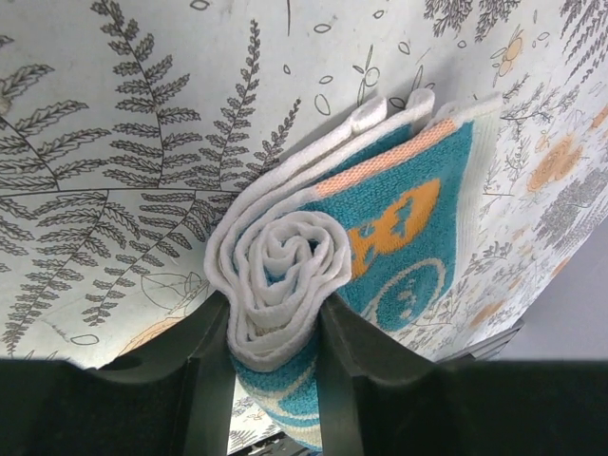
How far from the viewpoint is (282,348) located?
0.380ft

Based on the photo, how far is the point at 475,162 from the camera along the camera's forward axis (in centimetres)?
17.3

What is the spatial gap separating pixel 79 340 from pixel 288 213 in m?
0.077

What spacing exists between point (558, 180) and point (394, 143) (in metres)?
0.256

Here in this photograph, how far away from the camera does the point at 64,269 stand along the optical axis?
0.349 feet

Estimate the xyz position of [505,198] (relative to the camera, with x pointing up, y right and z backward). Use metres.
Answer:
(0.021, 0.138, -0.287)

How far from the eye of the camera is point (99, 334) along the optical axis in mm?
128

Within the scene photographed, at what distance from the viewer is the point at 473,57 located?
167 millimetres

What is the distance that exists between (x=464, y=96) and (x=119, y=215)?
14.9 centimetres

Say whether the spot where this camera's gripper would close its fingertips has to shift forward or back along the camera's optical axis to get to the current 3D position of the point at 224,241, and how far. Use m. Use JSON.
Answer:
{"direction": "back", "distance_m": 0.022}

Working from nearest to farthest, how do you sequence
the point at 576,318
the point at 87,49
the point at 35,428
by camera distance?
the point at 35,428, the point at 87,49, the point at 576,318

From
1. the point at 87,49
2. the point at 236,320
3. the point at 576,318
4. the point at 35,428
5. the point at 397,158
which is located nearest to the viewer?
the point at 35,428

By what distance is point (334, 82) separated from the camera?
0.128 metres

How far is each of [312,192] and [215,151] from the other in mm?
36

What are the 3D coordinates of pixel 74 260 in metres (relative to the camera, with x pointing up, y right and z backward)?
(-0.009, -0.062, -0.107)

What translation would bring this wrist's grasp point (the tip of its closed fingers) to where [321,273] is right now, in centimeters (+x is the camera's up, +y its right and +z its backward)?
(0.7, 1.6, 2.2)

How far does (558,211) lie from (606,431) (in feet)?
1.428

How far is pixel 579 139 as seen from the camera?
0.311 metres

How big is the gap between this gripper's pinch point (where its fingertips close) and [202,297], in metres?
0.028

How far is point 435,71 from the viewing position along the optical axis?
0.515 ft

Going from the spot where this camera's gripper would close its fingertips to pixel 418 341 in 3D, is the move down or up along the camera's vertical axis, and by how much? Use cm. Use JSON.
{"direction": "down", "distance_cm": 8.1}

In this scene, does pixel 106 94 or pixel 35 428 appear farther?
pixel 106 94

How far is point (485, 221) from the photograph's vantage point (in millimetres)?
291

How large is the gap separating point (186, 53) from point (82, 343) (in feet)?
0.309

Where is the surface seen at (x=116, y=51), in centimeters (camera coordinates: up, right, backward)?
(3.7, -4.0, -8.4)

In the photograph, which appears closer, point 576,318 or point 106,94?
point 106,94

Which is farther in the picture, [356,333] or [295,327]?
[295,327]
